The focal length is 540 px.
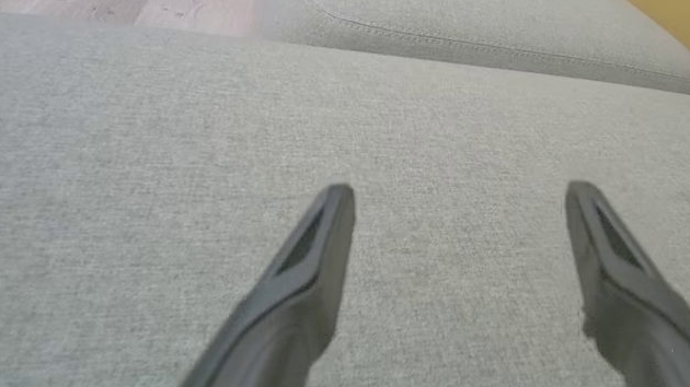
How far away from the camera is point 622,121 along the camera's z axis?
0.319m

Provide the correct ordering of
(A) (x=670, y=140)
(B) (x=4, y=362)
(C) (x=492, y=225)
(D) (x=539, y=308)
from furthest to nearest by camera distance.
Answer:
(A) (x=670, y=140) → (C) (x=492, y=225) → (D) (x=539, y=308) → (B) (x=4, y=362)

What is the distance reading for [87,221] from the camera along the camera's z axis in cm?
19.2

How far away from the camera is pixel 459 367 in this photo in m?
0.162

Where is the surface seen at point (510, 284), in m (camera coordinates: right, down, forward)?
(0.060, 0.034, 0.189)

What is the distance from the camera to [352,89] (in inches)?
11.89

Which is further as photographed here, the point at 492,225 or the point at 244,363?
the point at 492,225

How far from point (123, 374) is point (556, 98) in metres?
0.292

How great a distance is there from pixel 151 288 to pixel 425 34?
0.420 metres

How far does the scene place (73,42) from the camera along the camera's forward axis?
0.309 meters

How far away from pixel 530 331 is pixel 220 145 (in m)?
0.144

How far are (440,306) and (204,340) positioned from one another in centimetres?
7.2

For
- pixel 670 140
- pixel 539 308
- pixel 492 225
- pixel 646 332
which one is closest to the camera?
pixel 646 332

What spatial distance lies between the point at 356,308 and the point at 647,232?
141mm

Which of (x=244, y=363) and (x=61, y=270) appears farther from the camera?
(x=61, y=270)

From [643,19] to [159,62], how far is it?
0.674 meters

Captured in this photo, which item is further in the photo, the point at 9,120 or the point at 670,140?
the point at 670,140

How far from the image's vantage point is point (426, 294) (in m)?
0.182

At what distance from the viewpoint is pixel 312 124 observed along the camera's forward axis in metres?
0.258

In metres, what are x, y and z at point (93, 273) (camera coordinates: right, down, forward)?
(-0.073, 0.023, 0.176)

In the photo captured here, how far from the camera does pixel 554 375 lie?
163mm

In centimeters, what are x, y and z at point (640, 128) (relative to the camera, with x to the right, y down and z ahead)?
(18.9, -4.1, 31.4)

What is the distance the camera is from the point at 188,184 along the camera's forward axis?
21.3 cm
